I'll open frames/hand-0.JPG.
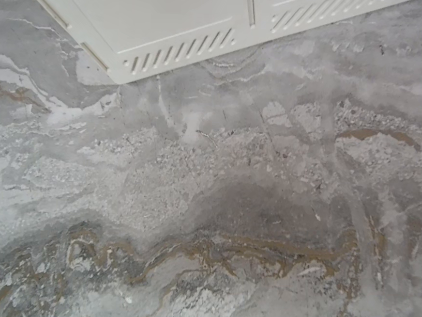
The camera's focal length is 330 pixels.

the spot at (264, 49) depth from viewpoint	18.6 cm
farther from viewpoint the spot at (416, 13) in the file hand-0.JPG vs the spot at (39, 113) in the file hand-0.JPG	The spot at (39, 113) in the file hand-0.JPG
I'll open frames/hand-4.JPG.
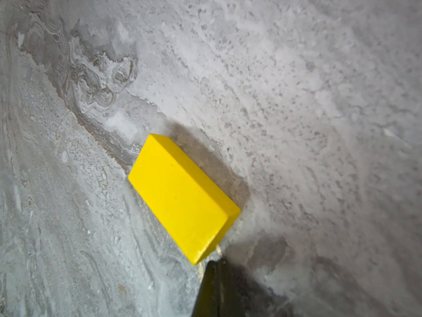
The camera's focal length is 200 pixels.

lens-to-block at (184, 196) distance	9.2 cm
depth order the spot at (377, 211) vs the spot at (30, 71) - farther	The spot at (30, 71)
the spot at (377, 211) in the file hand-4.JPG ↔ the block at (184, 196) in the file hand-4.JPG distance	7.6 cm
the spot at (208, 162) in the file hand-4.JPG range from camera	10.4 cm
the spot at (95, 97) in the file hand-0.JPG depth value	20.1 cm
